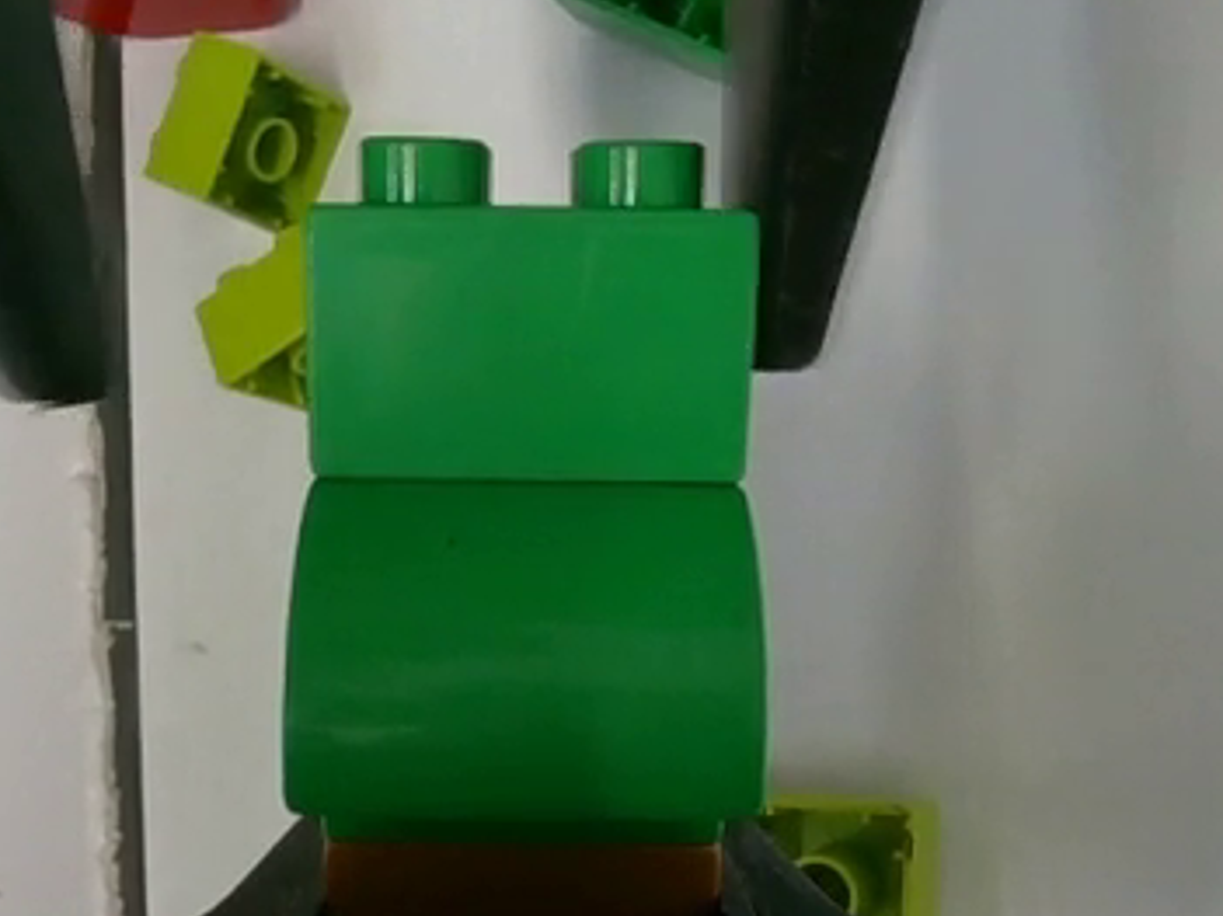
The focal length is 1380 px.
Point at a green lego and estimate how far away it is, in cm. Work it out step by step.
Pixel: (249, 134)
Edges: (172, 100), (325, 166)
Span in pixels = √((325 - 172)² + (166 - 100)²) = 167 px
Real span ≈ 3.4 cm
Depth = focal length · real span / span in pixels = 1380 · 3.4 / 167 = 28.1 cm
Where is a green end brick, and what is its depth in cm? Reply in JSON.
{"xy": [256, 308], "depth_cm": 26.8}
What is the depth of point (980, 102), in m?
0.234
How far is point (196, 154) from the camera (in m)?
0.277
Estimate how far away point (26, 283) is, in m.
0.100
